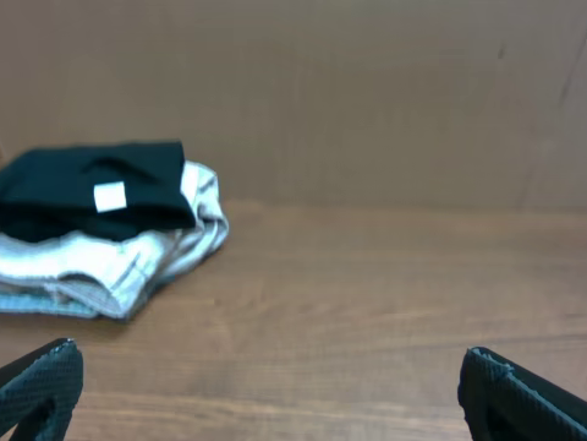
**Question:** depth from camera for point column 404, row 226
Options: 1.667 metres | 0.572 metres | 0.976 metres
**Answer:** 0.572 metres

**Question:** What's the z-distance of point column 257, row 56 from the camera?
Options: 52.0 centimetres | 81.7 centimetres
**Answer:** 52.0 centimetres

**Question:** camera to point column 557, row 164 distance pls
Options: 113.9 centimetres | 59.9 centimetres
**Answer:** 59.9 centimetres

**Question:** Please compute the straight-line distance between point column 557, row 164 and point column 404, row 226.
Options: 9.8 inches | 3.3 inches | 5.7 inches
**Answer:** 9.8 inches

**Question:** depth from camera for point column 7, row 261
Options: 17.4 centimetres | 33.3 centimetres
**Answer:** 33.3 centimetres

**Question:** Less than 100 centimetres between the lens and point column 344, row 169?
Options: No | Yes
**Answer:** Yes

